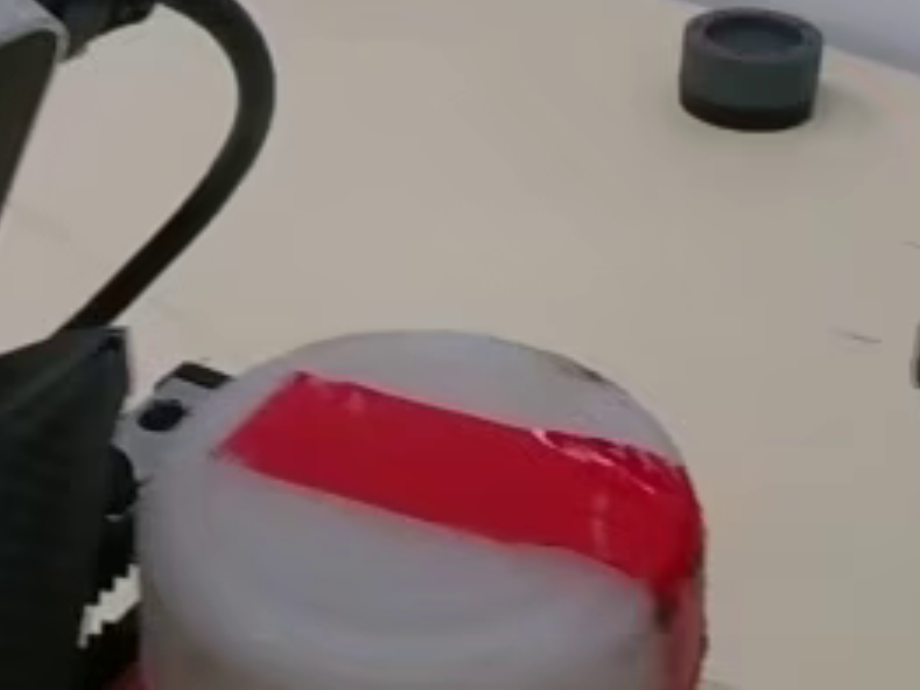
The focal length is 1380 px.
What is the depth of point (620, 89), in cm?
63.4
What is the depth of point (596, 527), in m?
0.087
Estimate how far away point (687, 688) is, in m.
0.092
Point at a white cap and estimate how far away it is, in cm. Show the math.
Location: (425, 541)
Opposite edges: (145, 632), (701, 632)
Span in the image = 701 - 145 = 556 px
Physical span ≈ 3.6 cm
Depth = focal length × physical span / span in the image = 1380 × 3.6 / 556 = 8.9 cm
